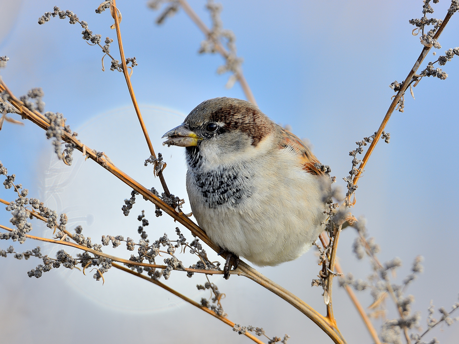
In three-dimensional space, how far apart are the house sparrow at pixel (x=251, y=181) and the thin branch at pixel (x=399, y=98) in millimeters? roughly 58 millimeters
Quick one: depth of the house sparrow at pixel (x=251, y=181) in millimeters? roughly 170 millimeters
